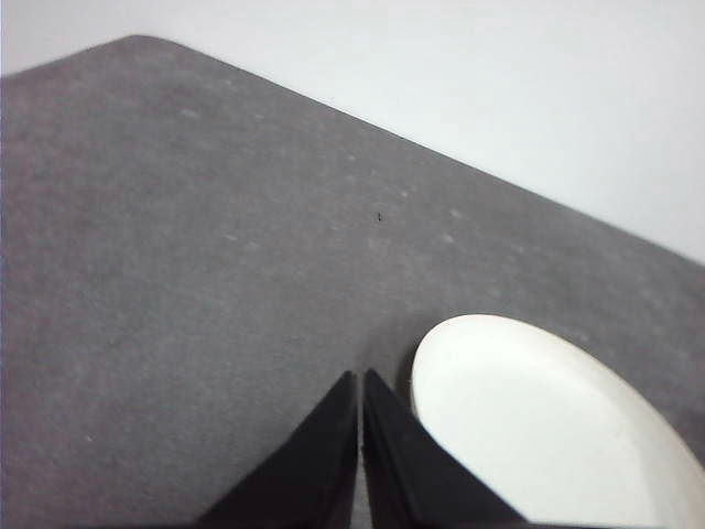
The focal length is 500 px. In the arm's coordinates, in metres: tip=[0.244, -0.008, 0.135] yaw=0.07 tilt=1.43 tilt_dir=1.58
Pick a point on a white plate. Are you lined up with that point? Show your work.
White plate: at (540, 431)
Where the gripper would land if lowered straight down: below the picture
Gap right in the picture ≈ 0.168 m
Gap up in the picture ≈ 0.135 m
Picture right, in the arm's axes = (cos(yaw), sin(yaw)) = (cos(0.07), sin(0.07)) = (0.998, 0.070)
Picture up, in the arm's axes = (-sin(yaw), cos(yaw)) = (-0.070, 0.998)
Move = gap right × picture right + gap up × picture up = 0.168 × (0.998, 0.070) + 0.135 × (-0.070, 0.998) = (0.158, 0.146) m
New position = tip + move = (0.244, -0.008) + (0.158, 0.146) = (0.402, 0.138) m
Distance to move = √(0.158² + 0.146²) = 0.215 m
Lined up (within 0.02 m)? 0.215 ≥ 0.02, so no
